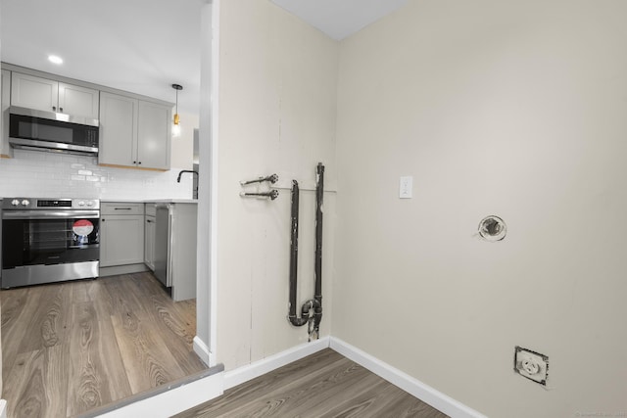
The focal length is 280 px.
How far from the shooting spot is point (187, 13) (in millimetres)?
2018

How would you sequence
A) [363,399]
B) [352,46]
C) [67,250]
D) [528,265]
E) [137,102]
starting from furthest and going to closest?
[137,102] > [67,250] > [352,46] > [363,399] > [528,265]

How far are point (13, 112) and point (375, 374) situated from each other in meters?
4.24

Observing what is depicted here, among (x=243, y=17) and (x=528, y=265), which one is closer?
(x=528, y=265)

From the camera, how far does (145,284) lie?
10.1 feet

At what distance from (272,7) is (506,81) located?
4.48 ft

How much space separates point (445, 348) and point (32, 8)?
356 centimetres

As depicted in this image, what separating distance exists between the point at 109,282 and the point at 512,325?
3.74m

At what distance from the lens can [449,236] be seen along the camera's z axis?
143 cm

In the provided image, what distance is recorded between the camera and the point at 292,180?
5.91 feet

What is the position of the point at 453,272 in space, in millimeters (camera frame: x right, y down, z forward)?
(714, 326, 1412)

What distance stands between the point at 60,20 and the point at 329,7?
213 centimetres

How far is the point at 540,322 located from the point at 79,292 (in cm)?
370

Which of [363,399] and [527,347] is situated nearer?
[527,347]

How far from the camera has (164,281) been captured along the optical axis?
2.72 metres

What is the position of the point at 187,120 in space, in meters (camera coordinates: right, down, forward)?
(-2.00, -1.40, 4.38)

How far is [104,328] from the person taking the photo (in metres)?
2.00

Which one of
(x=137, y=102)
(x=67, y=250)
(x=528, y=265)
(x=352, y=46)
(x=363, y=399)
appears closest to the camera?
(x=528, y=265)

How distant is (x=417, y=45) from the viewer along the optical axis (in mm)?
1574

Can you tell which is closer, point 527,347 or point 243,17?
point 527,347

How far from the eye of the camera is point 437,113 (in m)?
1.48

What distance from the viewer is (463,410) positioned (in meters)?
1.34

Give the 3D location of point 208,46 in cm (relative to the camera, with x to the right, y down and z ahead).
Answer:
(-58, -90, 152)
